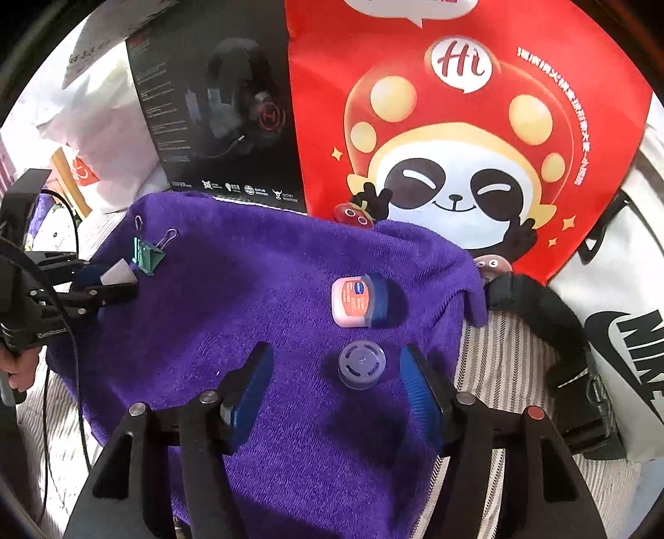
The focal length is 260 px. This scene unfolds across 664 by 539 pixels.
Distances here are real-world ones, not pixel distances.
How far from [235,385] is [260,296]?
106 millimetres

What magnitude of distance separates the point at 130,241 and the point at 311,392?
0.246 meters

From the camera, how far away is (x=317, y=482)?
111mm

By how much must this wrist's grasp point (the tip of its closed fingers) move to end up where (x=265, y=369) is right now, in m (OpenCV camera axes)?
(-0.031, 0.001, -0.029)

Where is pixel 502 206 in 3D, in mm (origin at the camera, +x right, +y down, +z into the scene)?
(107, -49, 136)

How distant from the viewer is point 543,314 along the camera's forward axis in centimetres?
15.1

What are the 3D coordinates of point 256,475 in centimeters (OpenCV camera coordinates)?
(-4.7, 11.3, 11.1)

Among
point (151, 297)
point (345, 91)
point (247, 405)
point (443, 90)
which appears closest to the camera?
point (247, 405)

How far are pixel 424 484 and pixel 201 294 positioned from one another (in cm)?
19.6

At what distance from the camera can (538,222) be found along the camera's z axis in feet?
0.430

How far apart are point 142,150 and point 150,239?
0.424 feet

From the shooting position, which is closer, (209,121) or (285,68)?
(285,68)

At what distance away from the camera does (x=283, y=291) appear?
183 mm

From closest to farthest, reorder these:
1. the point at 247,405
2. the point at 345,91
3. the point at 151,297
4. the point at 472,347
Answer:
the point at 247,405 → the point at 345,91 → the point at 472,347 → the point at 151,297

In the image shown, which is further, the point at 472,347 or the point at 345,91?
the point at 472,347

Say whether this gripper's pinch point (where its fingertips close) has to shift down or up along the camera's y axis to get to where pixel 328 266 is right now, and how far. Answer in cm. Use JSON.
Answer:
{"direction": "up", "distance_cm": 4.8}

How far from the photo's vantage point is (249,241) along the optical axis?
201 mm

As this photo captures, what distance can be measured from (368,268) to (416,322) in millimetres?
49

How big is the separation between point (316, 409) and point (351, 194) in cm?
14.5

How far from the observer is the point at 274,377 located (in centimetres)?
14.8

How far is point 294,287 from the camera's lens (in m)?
0.184

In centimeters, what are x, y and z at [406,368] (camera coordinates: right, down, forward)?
(3.1, 3.8, 10.5)

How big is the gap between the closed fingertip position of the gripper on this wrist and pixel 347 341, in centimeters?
3.2

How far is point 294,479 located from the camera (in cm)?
11.1

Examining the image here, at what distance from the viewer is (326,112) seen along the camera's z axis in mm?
135

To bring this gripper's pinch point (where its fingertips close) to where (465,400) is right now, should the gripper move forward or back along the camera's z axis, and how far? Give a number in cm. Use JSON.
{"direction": "back", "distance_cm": 5.9}

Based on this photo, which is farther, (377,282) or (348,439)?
(377,282)
